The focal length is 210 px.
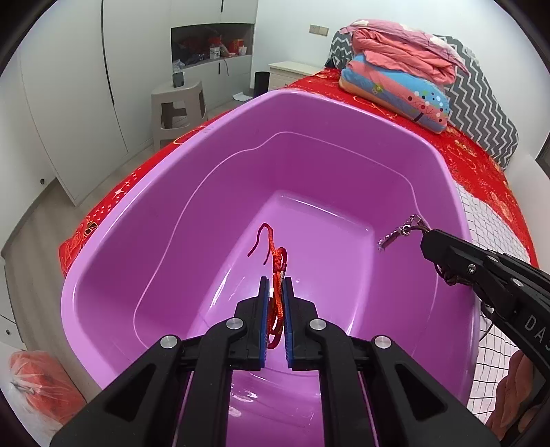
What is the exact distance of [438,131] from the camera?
797mm

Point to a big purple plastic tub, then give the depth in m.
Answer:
(430, 148), 0.208 m

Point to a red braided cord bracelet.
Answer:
(277, 261)

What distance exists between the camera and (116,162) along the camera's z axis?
3.526ft

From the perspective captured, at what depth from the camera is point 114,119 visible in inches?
35.19

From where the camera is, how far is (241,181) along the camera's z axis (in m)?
0.25

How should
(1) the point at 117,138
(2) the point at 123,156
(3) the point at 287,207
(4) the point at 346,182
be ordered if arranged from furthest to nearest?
(2) the point at 123,156, (1) the point at 117,138, (3) the point at 287,207, (4) the point at 346,182

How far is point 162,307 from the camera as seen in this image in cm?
16.7

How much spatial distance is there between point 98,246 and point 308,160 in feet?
0.98

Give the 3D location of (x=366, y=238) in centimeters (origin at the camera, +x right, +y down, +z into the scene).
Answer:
(15.7, 1.6, 34.1)

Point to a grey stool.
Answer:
[179,103]

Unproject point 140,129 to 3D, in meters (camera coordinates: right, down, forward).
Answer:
(-0.933, -0.697, 1.118)

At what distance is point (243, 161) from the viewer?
238 mm

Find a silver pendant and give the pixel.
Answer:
(395,236)

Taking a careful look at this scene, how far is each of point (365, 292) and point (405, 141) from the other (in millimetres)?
223

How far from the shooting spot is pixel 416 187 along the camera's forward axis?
0.773ft

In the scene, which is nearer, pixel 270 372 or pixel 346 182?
pixel 270 372

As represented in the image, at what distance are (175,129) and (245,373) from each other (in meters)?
1.30

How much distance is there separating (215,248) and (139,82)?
4.595 ft

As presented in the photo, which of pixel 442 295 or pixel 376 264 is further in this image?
pixel 376 264

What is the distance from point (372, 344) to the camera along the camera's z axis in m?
0.06
